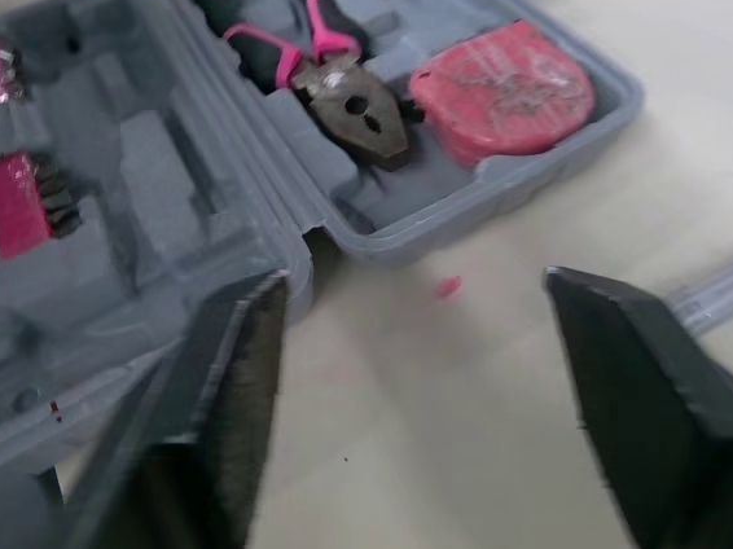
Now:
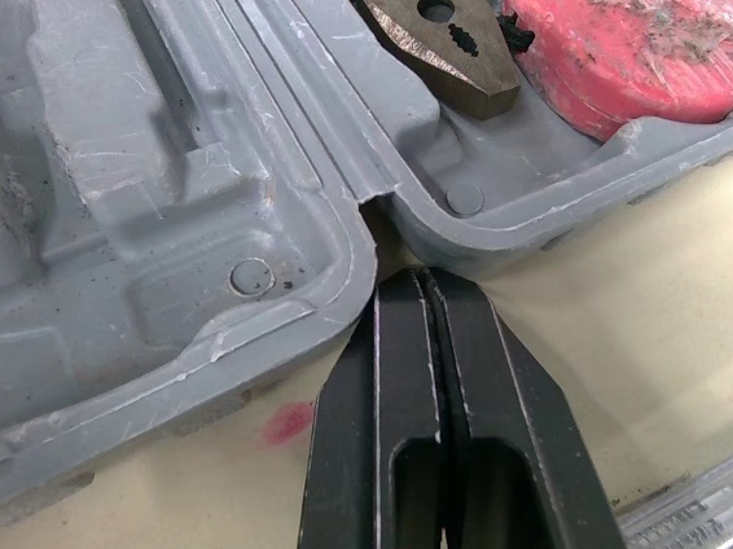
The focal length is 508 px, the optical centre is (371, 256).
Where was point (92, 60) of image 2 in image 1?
[155, 170]
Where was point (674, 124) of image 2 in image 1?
[511, 158]
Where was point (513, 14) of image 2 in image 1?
[412, 99]
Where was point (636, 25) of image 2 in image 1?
[488, 95]
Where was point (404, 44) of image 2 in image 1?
[336, 132]
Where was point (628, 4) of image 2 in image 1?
[485, 81]
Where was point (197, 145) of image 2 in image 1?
[215, 211]
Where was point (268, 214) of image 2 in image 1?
[260, 246]
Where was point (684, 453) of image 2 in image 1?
[527, 369]
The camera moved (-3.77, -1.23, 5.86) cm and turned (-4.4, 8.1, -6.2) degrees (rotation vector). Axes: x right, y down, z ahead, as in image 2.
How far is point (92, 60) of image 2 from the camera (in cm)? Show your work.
In image 1: (155, 170)
Lens distortion: small
With the camera's turn undone = (155, 170) rotated by (4.4, -8.1, 6.2) degrees = (73, 92)
Shift in y = 92 − 60 = 32 px
Pixels from centre = 92 − 256 = -164 px
Depth = (focal length × move down − pixels from centre × move ahead) ÷ shift = (508 × (-1.23) − (-164) × 5.86) ÷ 32 = (-624.84 − (-961.04)) ÷ 32 = 336.2 ÷ 32 = 10.5 cm
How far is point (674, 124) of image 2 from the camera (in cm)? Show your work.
In image 1: (511, 158)
Lens distortion: small
With the camera's turn undone = (511, 158) rotated by (4.4, -8.1, 6.2) degrees = (450, 132)
Shift in x = 450 − 674 = -224 px
Pixels from centre = 450 − 371 = 79 px
Depth = (focal length × move right − pixels from centre × move ahead) ÷ shift = (508 × (-3.77) − 79 × 5.86) ÷ (-224) = (-1915.16 − 462.94) ÷ (-224) = -2378.1 ÷ (-224) = 10.6 cm
